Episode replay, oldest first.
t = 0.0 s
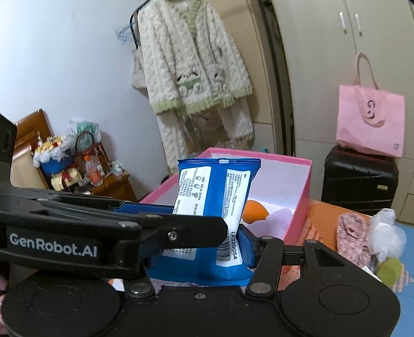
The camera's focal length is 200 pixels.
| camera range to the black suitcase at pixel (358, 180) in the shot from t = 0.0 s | 64.5 centimeters |
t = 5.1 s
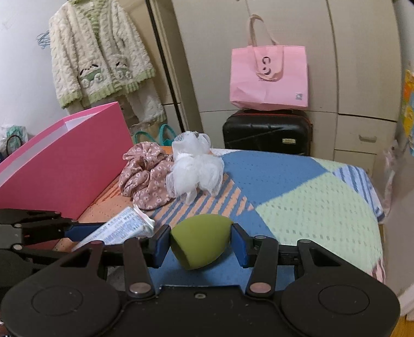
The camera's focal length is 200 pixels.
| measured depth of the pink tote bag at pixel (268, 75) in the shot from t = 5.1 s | 70.5 centimeters |
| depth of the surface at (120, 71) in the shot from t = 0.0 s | 122.1 centimeters |
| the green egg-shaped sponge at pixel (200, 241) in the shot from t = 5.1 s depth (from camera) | 13.1 centimeters |
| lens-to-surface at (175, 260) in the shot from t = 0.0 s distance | 11.7 centimeters |
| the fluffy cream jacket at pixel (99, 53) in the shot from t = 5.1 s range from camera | 80.2 centimeters |
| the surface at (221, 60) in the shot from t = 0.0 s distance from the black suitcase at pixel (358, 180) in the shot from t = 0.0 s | 85.9 centimeters |
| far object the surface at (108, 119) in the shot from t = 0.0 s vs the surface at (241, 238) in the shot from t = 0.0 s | the surface at (108, 119) in the shot from t = 0.0 s |
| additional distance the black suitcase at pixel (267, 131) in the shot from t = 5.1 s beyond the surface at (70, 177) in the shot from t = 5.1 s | 49.9 centimeters |
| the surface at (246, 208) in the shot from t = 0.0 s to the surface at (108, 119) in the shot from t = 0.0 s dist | 125.0 centimeters |
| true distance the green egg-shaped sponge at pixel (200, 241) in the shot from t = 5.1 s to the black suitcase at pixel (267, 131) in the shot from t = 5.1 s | 66.7 centimeters |
